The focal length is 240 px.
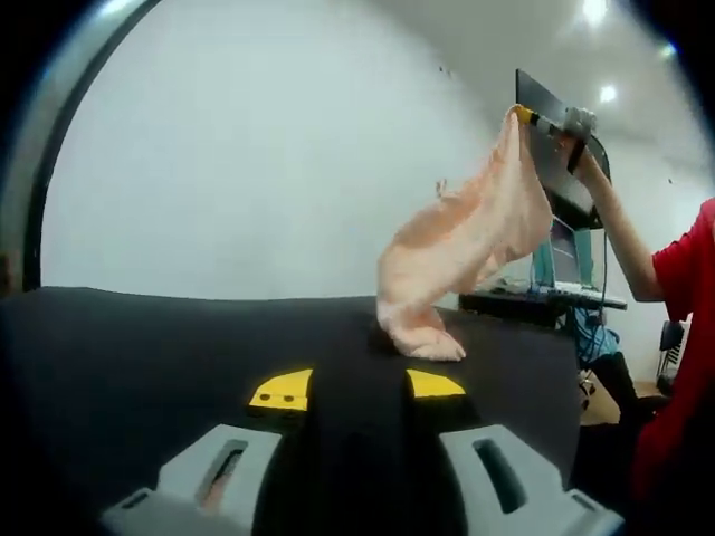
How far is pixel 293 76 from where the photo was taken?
0.59 metres

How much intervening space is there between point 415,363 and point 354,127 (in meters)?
0.82

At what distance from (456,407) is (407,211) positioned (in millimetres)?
962

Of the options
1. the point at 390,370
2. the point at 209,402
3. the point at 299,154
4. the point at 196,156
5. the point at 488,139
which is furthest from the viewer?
the point at 488,139

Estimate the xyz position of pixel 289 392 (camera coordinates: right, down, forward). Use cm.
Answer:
(-3.1, 5.4, 8.9)

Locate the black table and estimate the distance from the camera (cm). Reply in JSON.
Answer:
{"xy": [169, 345], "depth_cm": 20.8}

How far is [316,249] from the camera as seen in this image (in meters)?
0.74

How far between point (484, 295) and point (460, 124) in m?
1.10

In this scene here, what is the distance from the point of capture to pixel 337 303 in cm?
68.5

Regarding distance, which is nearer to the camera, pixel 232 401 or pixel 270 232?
pixel 232 401

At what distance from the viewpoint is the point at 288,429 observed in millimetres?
64

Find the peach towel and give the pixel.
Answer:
(464, 239)

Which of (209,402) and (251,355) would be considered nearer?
(209,402)

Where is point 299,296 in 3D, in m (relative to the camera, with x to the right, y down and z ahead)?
(-0.193, 0.086, 0.713)

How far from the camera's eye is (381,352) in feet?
0.99

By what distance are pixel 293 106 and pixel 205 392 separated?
0.79 metres

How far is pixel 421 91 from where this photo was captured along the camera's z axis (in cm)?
98.1

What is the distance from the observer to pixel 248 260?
1.983ft

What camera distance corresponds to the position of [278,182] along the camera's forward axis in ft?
2.07
